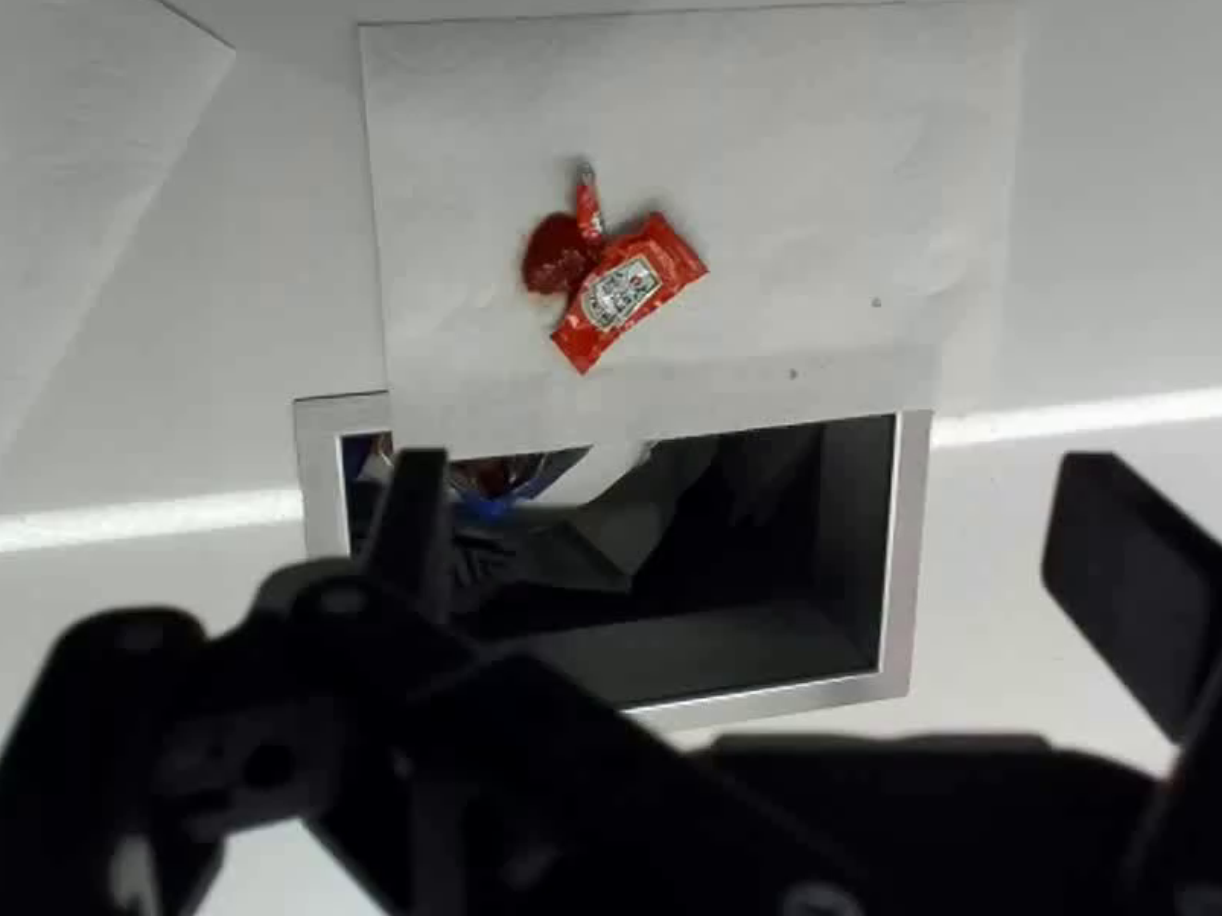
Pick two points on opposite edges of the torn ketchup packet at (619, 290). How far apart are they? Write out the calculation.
Physical size ≈ 6.8 cm
Edge pixels: (555, 343), (681, 239)
Apparent size = √((681 − 555)² + (343 − 239)²) = 163 px
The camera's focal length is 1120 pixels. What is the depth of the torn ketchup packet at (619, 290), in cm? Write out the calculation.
Distance = focal length × physical size ÷ apparent size = 1120 × 6.8 ÷ 163 = 46.7 cm
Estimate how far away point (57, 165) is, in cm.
41.6
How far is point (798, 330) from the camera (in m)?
0.498
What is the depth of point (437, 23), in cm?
42.7
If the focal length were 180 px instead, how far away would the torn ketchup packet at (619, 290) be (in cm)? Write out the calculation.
Distance = focal length × physical size ÷ apparent size = 180 × 6.8 ÷ 163 = 7.5 cm
